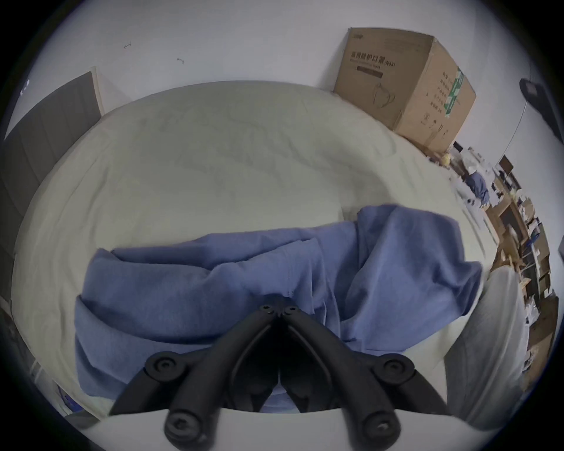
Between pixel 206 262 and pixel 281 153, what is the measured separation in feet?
0.624

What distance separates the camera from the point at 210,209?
163mm

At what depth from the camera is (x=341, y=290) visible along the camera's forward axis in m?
0.135

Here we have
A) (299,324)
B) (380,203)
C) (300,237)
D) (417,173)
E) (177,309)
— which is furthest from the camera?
(417,173)

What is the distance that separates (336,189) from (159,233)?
0.701ft

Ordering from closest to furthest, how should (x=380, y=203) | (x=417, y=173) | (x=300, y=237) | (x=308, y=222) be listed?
(x=300, y=237)
(x=308, y=222)
(x=380, y=203)
(x=417, y=173)

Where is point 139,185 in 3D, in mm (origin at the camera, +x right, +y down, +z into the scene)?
(-192, -56, 167)

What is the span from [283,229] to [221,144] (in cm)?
18.3

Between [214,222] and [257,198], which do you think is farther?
[257,198]

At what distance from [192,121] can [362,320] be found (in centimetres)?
43.2

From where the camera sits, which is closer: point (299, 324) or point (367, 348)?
point (299, 324)

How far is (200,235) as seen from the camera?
145 millimetres

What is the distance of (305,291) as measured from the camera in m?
0.122

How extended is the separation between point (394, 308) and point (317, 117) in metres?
0.438

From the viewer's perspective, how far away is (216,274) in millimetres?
110

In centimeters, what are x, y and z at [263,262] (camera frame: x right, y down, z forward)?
(-1.4, 2.7, 12.3)

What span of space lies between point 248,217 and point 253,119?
0.855ft

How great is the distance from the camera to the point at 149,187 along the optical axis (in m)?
0.166

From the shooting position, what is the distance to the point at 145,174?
7.01 inches

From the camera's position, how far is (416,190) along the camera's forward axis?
26.3 centimetres

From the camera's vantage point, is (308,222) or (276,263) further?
(308,222)

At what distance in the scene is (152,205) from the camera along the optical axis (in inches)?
6.02

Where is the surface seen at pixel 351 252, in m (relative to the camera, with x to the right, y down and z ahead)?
(0.068, 0.026, 0.154)
